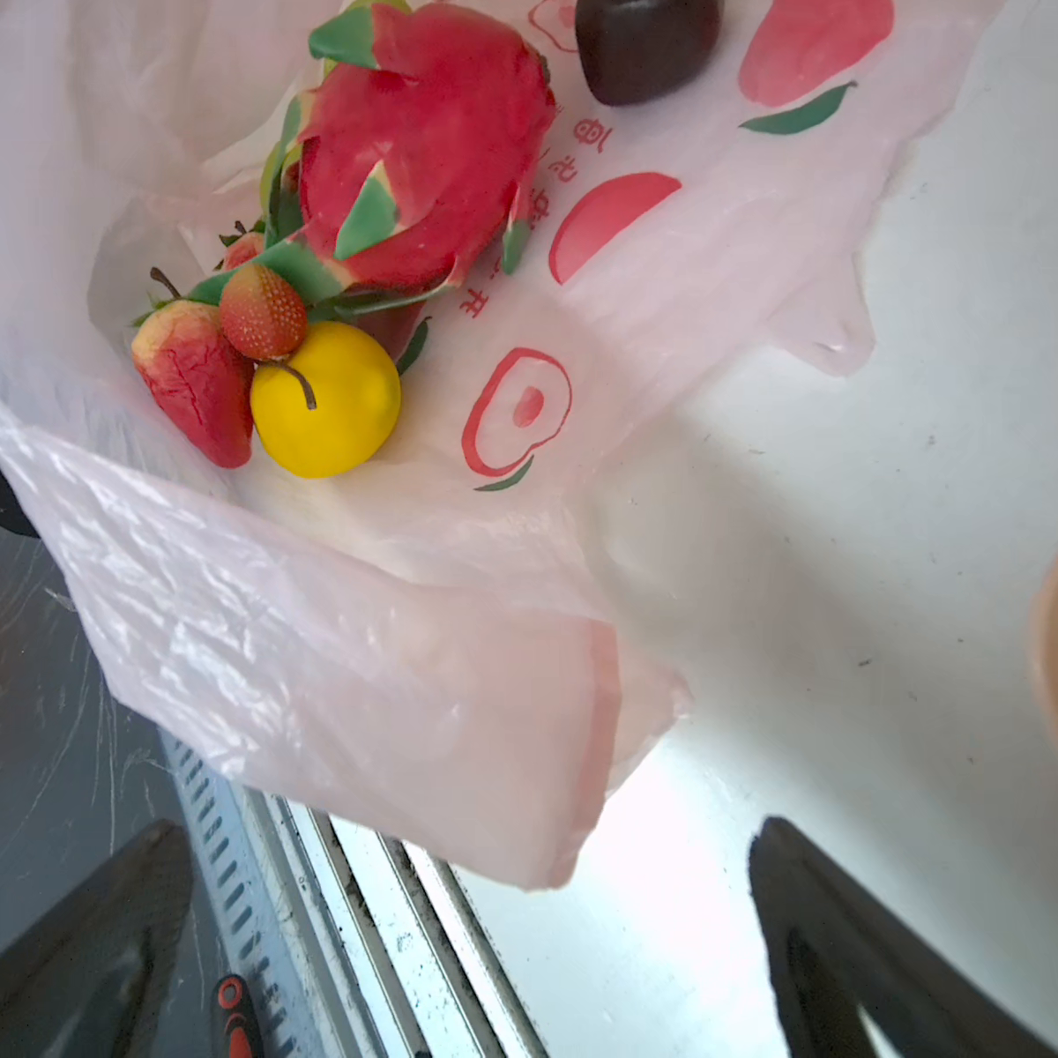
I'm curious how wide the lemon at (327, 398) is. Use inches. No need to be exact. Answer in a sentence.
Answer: Width-wise, the lemon at (327, 398) comes in at 3 in.
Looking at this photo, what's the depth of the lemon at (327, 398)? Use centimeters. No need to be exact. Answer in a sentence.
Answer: The distance between the lens and the lemon at (327, 398) is 26 cm.
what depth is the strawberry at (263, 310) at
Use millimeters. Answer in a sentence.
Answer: The strawberry at (263, 310) appears at a camera distance of 242 mm.
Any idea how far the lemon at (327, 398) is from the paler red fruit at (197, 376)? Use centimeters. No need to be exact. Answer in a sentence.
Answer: The real-world distance between the lemon at (327, 398) and the paler red fruit at (197, 376) is approximately 6 cm.
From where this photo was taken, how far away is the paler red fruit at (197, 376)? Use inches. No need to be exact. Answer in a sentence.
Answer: The distance between the lens and the paler red fruit at (197, 376) is 10 in.
